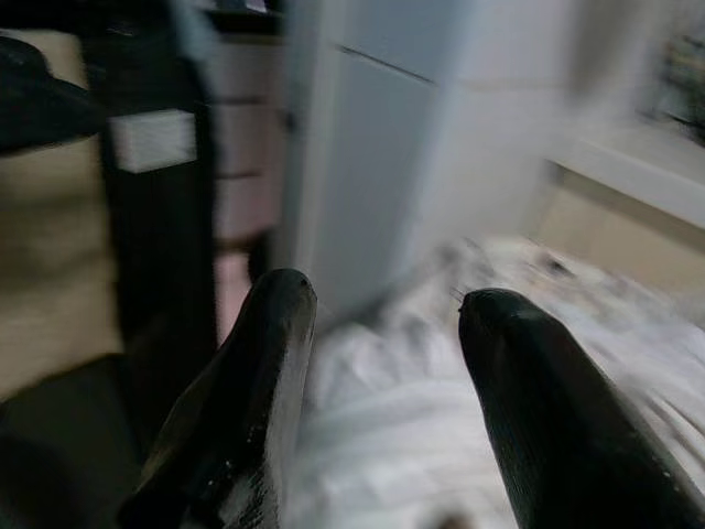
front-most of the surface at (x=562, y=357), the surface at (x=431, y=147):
the surface at (x=562, y=357)
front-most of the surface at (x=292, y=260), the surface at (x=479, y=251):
the surface at (x=479, y=251)
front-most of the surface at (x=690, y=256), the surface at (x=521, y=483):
the surface at (x=521, y=483)
